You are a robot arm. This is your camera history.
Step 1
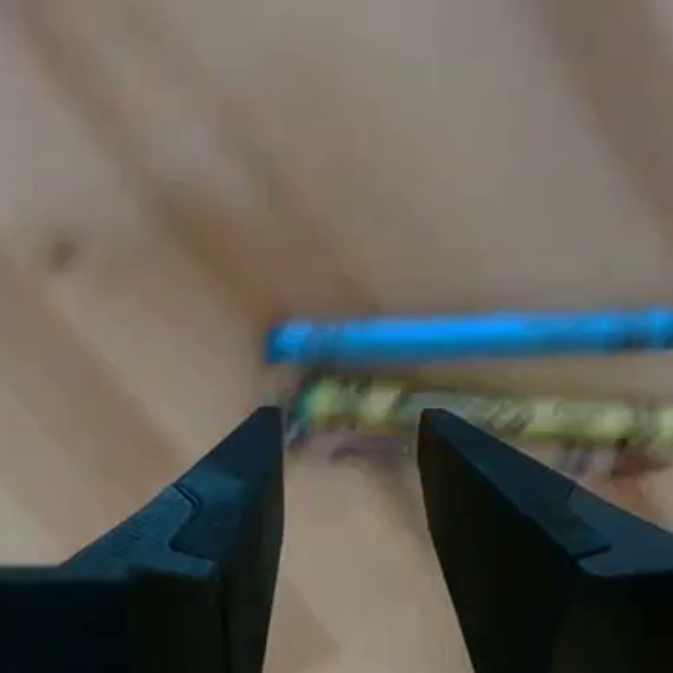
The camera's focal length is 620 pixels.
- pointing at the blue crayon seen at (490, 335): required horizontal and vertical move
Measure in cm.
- I'd say 2.7 centimeters to the right and 1.2 centimeters up.
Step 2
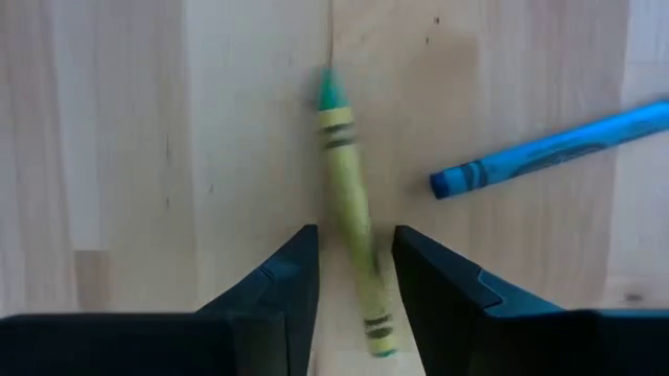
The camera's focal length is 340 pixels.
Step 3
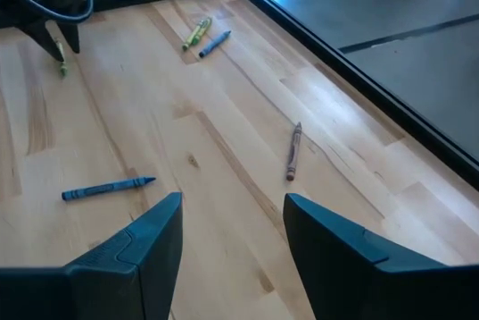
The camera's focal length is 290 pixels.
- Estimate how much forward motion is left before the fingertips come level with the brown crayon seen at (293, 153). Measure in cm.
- That'd be 22.9 centimeters.
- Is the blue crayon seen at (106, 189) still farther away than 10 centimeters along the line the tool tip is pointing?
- Yes.
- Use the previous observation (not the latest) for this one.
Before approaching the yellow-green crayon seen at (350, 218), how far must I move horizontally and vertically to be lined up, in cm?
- Translate 0.5 centimeters to the left and 1.0 centimeters up.
